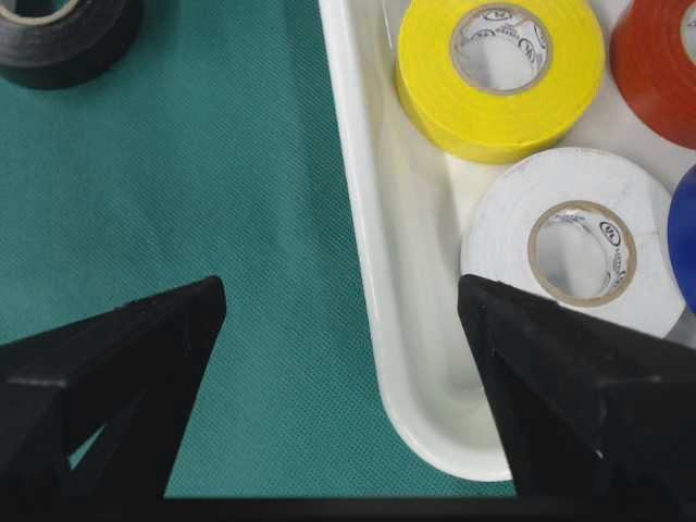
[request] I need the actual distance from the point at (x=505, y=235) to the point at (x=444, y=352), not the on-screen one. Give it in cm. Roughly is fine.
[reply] 5
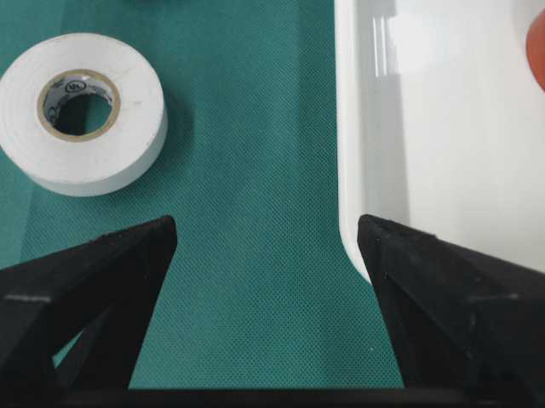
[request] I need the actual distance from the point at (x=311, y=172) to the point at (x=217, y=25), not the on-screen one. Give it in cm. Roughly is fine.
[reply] 9
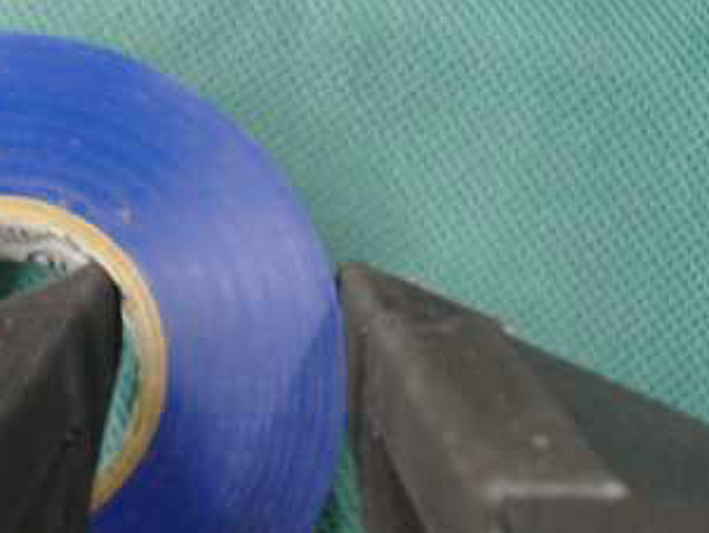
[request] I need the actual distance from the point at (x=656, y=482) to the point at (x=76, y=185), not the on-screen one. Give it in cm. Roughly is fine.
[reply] 7
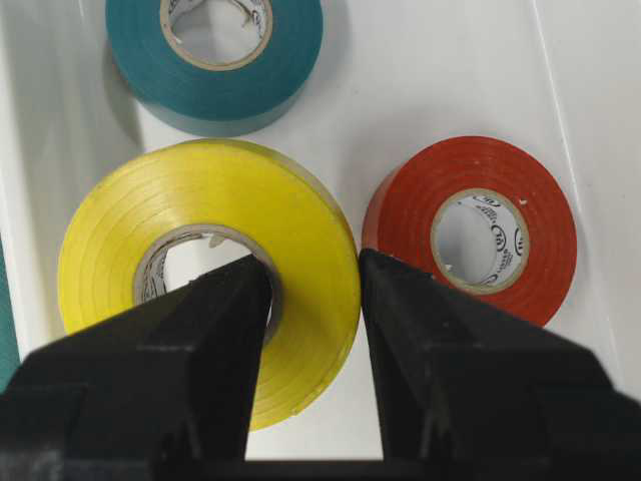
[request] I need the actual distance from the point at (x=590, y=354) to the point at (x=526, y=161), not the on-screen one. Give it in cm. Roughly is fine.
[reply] 16
